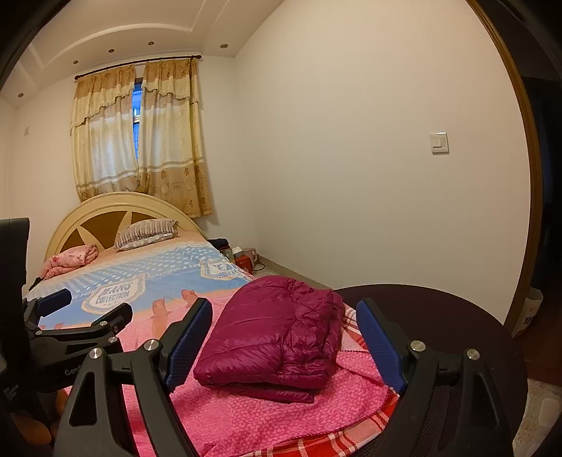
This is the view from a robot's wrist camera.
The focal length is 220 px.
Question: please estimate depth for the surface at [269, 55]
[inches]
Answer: About 56.3 in

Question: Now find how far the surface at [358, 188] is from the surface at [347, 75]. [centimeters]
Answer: About 72.3 cm

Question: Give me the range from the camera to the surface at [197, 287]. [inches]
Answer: About 28.4 in

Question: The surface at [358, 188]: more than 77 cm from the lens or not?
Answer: Yes

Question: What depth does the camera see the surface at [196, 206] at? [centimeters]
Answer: About 205.1 cm

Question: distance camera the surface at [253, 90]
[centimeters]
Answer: About 176.2 cm

